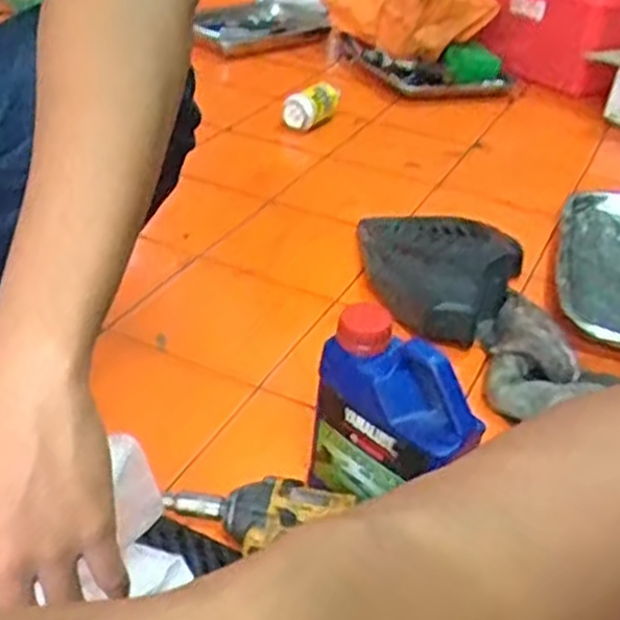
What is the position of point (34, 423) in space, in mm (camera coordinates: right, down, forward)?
(-125, 52, 373)

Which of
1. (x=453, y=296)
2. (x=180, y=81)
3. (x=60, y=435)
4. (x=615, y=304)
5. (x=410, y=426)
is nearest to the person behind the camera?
(x=60, y=435)

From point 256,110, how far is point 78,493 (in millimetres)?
1191

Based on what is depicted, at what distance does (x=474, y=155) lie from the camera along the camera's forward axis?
4.888 ft

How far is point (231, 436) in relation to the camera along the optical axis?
89.9 cm

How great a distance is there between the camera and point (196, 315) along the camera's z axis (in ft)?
3.452

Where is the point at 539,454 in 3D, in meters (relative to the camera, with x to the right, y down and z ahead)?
(0.073, 0.046, 0.263)

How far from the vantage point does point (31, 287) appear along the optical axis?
14.89 inches

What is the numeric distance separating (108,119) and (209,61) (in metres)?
1.493

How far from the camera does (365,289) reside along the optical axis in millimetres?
1083

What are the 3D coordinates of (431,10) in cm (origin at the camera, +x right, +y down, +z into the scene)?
(25.3, -62.4, 172.3)

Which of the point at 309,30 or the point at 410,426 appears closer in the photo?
the point at 410,426

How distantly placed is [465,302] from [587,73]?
108.0 cm

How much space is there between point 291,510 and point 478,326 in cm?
40.0

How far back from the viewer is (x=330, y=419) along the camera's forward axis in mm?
699

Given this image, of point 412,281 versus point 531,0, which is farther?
point 531,0

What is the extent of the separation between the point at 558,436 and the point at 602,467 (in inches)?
0.65

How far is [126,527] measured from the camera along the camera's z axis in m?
0.504

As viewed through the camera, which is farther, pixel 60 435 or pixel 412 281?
pixel 412 281

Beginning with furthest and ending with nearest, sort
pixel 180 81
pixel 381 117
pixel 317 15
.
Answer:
pixel 317 15 → pixel 381 117 → pixel 180 81

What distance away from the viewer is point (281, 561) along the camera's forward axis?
0.630 ft

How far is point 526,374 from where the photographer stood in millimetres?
901

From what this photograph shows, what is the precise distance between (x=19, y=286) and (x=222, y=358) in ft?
2.102
